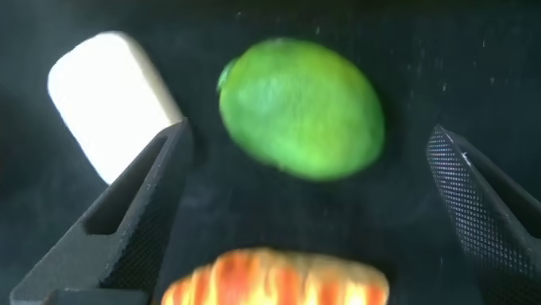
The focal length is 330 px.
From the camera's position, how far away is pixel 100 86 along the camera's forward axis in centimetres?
19.2

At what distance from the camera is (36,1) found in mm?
207

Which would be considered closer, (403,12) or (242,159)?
(403,12)

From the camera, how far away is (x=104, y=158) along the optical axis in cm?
20.5

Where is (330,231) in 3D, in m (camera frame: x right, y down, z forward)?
(0.040, 0.051, 0.211)

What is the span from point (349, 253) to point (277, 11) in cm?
15.7

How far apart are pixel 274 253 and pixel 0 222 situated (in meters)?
0.220

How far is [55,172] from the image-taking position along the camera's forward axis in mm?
240

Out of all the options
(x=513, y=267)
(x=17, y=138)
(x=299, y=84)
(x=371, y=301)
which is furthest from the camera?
(x=17, y=138)

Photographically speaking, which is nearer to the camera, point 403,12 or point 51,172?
point 403,12

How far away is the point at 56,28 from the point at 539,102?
0.950ft

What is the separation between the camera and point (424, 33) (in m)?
0.171

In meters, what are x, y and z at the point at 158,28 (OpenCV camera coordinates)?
(-0.067, -0.075, 0.197)

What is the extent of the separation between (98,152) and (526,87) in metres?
0.250

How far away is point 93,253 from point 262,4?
156mm

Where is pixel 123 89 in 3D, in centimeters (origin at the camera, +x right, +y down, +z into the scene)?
(-8.5, -3.6, 19.0)

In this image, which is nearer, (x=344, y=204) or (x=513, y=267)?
(x=513, y=267)

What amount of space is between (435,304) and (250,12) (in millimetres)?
217

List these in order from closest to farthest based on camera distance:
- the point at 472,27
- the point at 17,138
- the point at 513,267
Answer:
the point at 513,267, the point at 472,27, the point at 17,138

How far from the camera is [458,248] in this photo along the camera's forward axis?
196 mm

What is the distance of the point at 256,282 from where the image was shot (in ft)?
0.650

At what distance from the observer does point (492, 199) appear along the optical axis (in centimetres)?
8.5

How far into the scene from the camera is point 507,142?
0.576 feet
